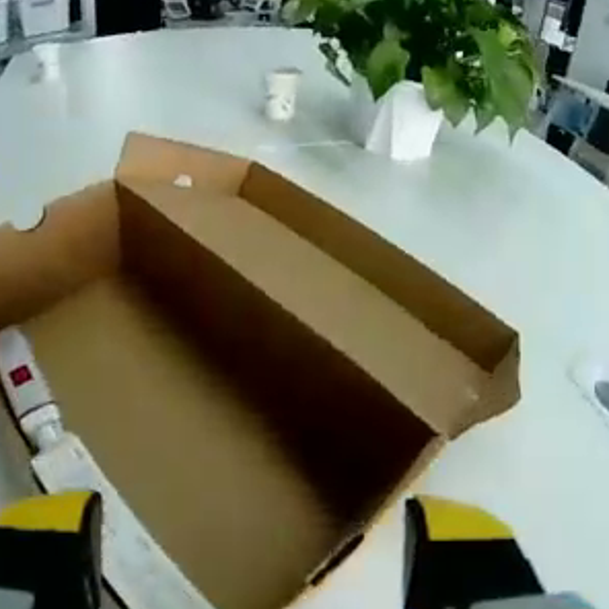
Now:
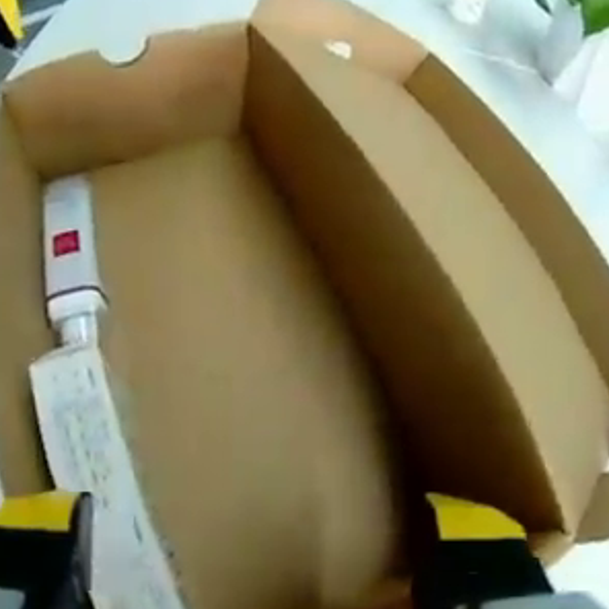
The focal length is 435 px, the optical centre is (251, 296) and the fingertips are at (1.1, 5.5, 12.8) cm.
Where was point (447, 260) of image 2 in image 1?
[310, 320]
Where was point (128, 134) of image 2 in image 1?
[43, 287]
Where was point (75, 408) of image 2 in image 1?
[74, 477]
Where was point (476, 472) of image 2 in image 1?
[369, 439]
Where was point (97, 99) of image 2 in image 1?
[16, 263]
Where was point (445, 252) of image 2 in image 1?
[306, 315]
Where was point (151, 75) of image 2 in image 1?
[52, 235]
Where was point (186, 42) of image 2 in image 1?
[72, 204]
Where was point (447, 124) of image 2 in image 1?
[281, 216]
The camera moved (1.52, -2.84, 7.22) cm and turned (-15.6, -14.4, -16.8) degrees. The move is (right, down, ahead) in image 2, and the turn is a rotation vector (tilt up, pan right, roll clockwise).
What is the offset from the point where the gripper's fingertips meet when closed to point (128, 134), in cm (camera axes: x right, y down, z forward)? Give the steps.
Same point in image 1: (43, 287)
Lens distortion: too large to triangulate
Estimated depth ≈ 25.3 cm
Right of the camera ≈ -7.8 cm
Down from the camera ≈ -10.2 cm
From the fingertips = (right, down, depth) - fingertips = (-7.8, -10.2, 25.3) - (1.1, 5.5, 12.8) = (-8.9, -15.7, 12.5) cm
Would the fingertips close on that exact spot? no
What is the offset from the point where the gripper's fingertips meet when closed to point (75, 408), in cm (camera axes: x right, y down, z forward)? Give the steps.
Same point in image 1: (74, 477)
Lens distortion: too large to triangulate
Estimated depth ≈ 13.5 cm
Right of the camera ≈ -6.0 cm
Down from the camera ≈ 3.8 cm
From the fingertips = (right, down, depth) - fingertips = (-6.0, 3.8, 13.5) - (1.1, 5.5, 12.8) = (-7.1, -1.7, 0.7) cm
Would the fingertips close on that exact spot? no
